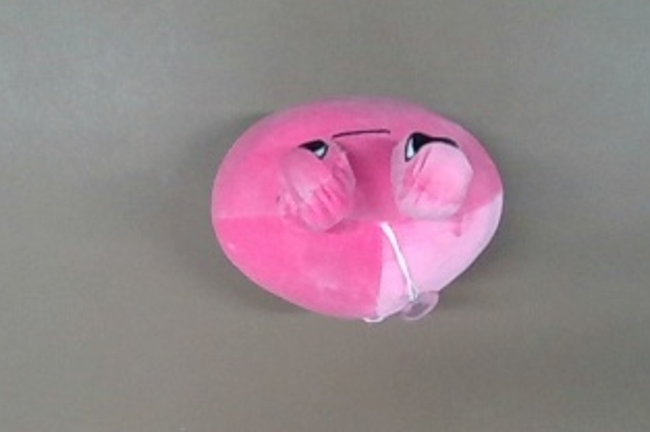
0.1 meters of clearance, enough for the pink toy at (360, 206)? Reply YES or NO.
NO
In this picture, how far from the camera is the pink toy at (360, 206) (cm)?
46.7 centimeters
